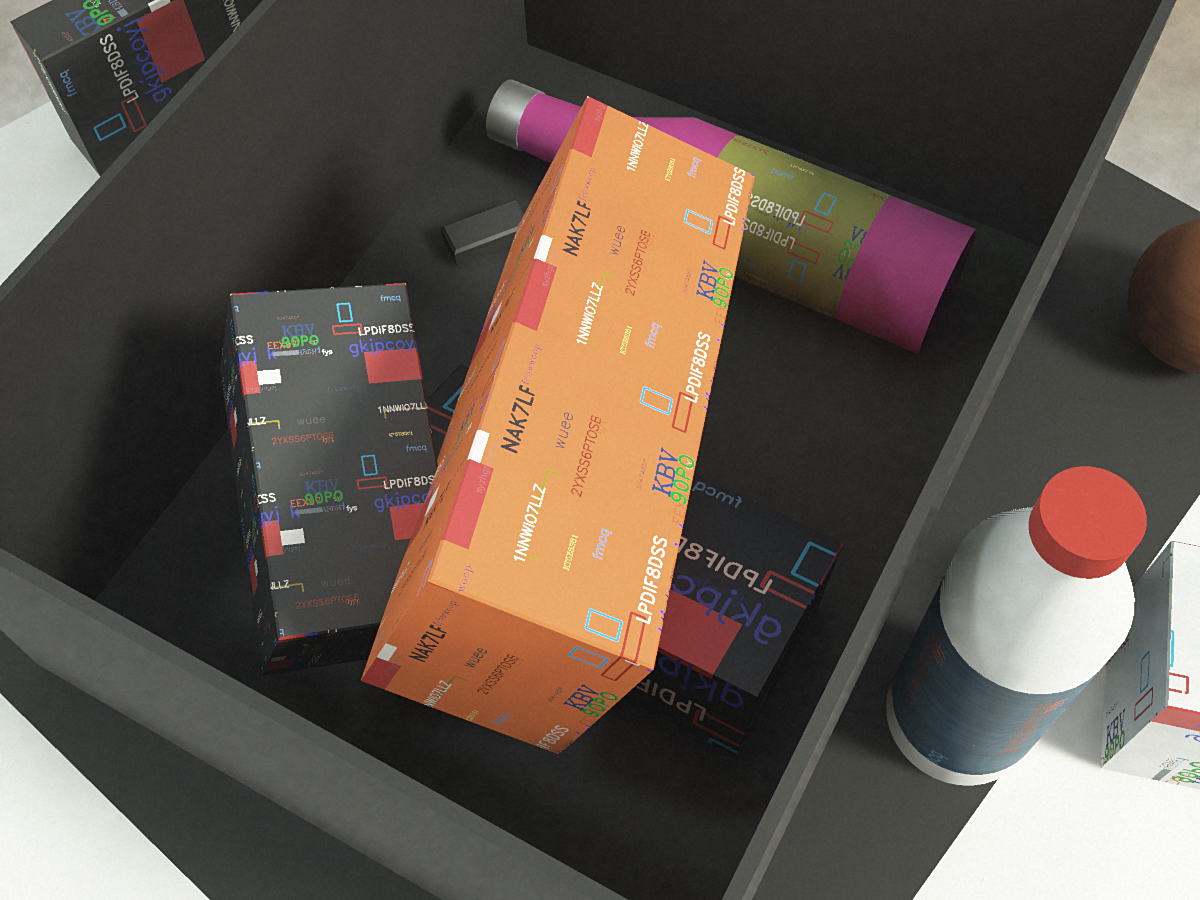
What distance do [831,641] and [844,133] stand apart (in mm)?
254

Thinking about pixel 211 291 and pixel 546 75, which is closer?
pixel 211 291

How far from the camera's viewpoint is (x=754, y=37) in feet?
2.118

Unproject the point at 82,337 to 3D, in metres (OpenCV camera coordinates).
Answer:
(-0.187, -0.041, 0.497)

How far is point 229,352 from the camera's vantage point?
49.0cm

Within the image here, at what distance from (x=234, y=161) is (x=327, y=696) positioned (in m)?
0.216

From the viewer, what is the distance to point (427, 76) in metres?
0.647

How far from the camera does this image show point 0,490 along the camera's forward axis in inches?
19.38

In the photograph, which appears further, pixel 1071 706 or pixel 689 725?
pixel 1071 706

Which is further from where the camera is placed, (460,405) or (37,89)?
(37,89)

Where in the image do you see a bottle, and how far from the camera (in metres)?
(797, 224), 0.601 metres

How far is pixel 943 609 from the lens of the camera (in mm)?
455

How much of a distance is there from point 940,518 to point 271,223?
1.023 feet

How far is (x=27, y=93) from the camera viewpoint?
1.867 m

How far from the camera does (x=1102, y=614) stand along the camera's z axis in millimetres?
417

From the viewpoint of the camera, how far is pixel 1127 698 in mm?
523

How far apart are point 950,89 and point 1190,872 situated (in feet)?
1.113

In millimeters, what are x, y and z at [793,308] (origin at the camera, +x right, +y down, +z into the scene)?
(91, -66, 647)
